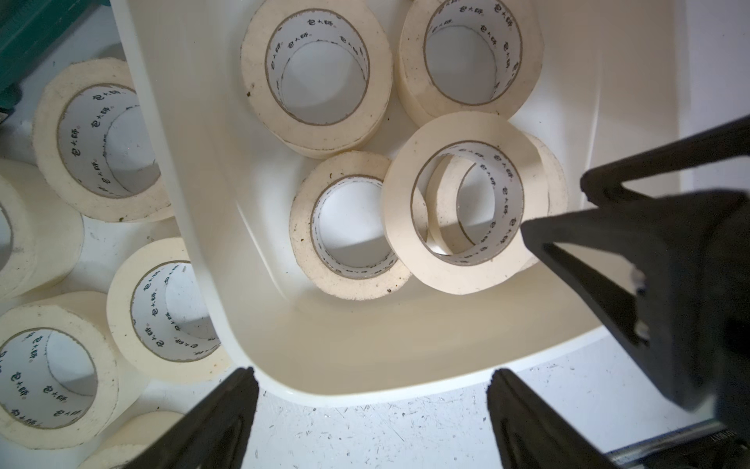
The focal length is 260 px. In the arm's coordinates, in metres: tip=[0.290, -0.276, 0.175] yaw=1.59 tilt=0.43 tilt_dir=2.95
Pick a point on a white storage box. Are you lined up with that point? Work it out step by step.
White storage box: at (332, 350)
Where the gripper would land: (360, 292)
Gap right in the image ≈ -0.023 m
Gap up in the image ≈ -0.040 m
Image right, in the arm's axes = (cos(yaw), sin(yaw)) = (cos(1.59), sin(1.59)) = (-0.019, 1.000)
Image up, in the arm's axes = (-sin(yaw), cos(yaw)) = (-1.000, -0.019)
Move = gap right · image right + gap up · image up = -0.023 · (-0.019, 1.000) + (-0.040) · (-1.000, -0.019) = (0.040, -0.022) m
Goal = tip + move = (0.290, -0.276) + (0.040, -0.022) = (0.330, -0.298) m
Distance to move = √(0.040² + (-0.022)²) = 0.046 m
Lined up (within 0.02 m)? 0.046 ≥ 0.02, so no
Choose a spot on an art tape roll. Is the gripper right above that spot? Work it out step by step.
Art tape roll: at (90, 137)
Where the gripper would land: (360, 292)
Gap right in the image ≈ -0.224 m
Gap up in the image ≈ 0.122 m
Image right, in the arm's axes = (cos(yaw), sin(yaw)) = (cos(1.59), sin(1.59)) = (-0.019, 1.000)
Image up, in the arm's axes = (-sin(yaw), cos(yaw)) = (-1.000, -0.019)
Move = gap right · image right + gap up · image up = -0.224 · (-0.019, 1.000) + 0.122 · (-1.000, -0.019) = (-0.118, -0.226) m
Goal = tip + move = (0.290, -0.276) + (-0.118, -0.226) = (0.172, -0.502) m
Distance to move = √((-0.118)² + (-0.226)²) = 0.255 m
Lined up (within 0.02 m)? 0.255 ≥ 0.02, so no
